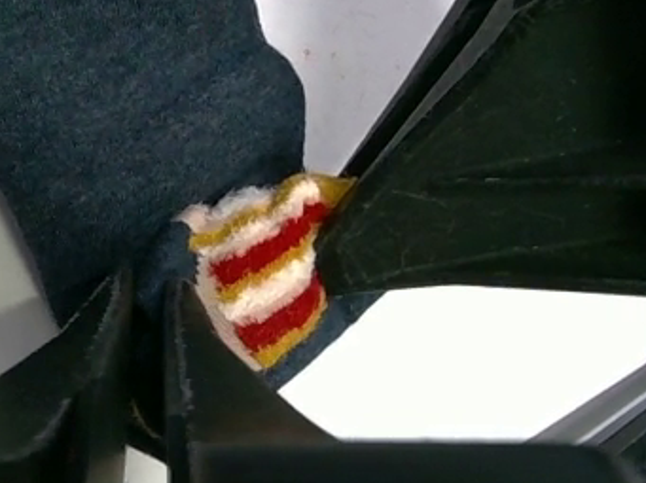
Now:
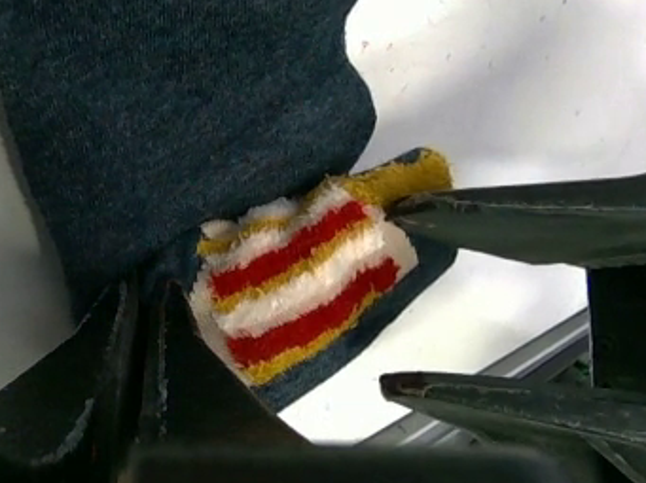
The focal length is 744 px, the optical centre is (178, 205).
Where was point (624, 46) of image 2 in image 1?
hidden
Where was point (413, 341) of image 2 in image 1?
[468, 374]
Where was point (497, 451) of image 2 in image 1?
on the gripper
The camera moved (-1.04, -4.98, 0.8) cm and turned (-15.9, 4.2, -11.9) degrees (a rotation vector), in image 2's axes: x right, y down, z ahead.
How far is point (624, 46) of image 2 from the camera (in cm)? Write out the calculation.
In image 1: hidden, so can't triangulate
Depth by eye ~ 30.7 cm
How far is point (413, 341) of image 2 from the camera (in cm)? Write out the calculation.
In image 1: (468, 374)
Lens distortion: small
With the camera's turn undone = (468, 374) rotated by (15.9, -4.2, 11.9) degrees = (381, 212)
Disparity in y = 212 - 341 = -129 px
Pixels from centre = 212 - 205 = 7 px
Depth = (focal length * move down - pixels from centre * move ahead) / disparity = (744 * (-4.98) - 7 * 0.8) / (-129) = (-3705.12 - 5.6) / (-129) = -3710.72 / (-129) = 28.8 cm
